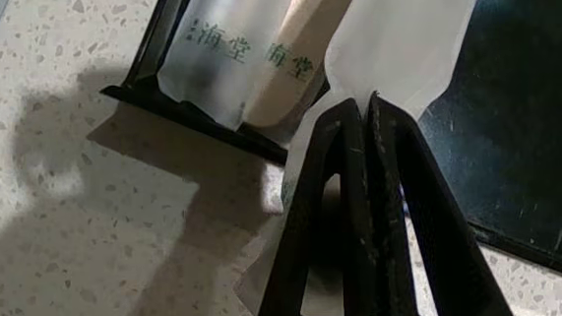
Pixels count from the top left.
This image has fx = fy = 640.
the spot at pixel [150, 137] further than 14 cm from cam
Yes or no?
yes
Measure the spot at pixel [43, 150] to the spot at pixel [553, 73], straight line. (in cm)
21.2
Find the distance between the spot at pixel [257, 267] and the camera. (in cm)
25.9
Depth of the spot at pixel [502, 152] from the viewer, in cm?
26.2
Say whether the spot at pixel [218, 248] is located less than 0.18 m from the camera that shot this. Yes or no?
no
